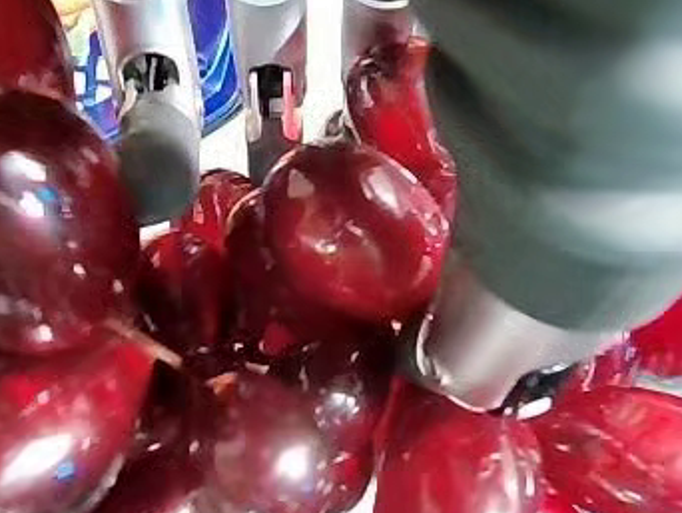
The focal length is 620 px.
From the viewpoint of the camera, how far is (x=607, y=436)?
0.371 feet

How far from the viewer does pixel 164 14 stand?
125 millimetres

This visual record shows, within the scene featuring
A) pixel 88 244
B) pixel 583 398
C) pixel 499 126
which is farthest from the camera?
pixel 583 398

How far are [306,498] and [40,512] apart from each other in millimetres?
37

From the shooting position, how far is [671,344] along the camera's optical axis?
124 millimetres

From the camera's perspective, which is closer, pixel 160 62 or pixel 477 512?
pixel 477 512

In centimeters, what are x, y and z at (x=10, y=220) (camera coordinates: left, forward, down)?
(4.2, 7.8, -0.4)

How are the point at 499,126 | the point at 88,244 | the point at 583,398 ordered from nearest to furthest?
the point at 499,126 → the point at 88,244 → the point at 583,398

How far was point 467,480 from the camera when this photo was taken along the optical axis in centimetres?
9.2

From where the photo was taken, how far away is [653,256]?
0.199 feet

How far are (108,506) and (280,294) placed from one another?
0.149 feet

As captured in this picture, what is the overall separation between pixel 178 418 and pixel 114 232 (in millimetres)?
32

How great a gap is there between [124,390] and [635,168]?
0.073 meters

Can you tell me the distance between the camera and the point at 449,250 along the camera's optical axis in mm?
80

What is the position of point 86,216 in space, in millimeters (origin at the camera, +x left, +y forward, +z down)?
(35, 86, -5)

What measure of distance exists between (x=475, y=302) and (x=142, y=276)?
5.9cm

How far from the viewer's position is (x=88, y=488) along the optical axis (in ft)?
0.286

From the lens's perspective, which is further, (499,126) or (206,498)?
(206,498)

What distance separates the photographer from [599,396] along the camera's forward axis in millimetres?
117

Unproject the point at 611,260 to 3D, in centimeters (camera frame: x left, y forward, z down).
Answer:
(-2.7, 6.2, 0.0)

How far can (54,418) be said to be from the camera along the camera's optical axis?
8.2cm

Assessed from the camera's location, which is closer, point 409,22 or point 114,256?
point 114,256
